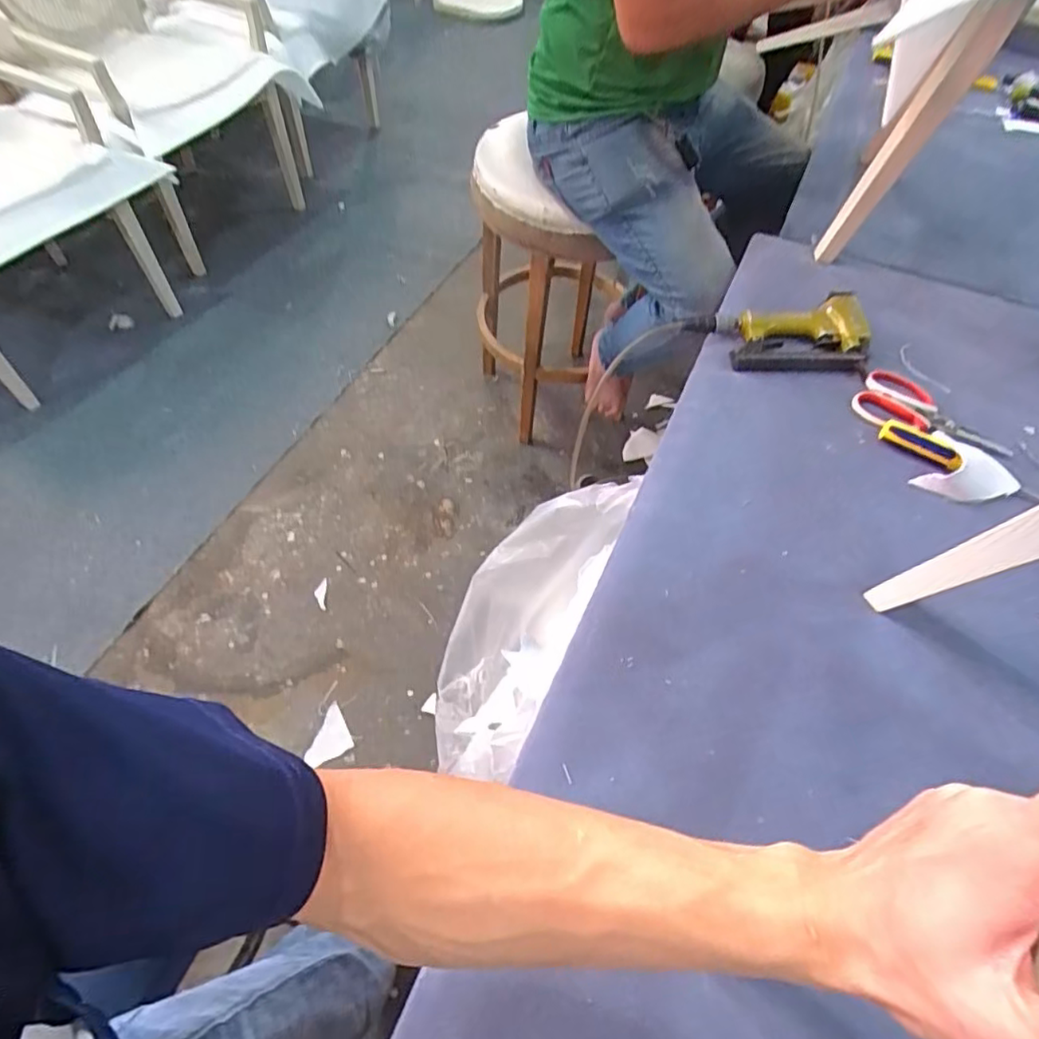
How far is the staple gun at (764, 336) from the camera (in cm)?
87.7
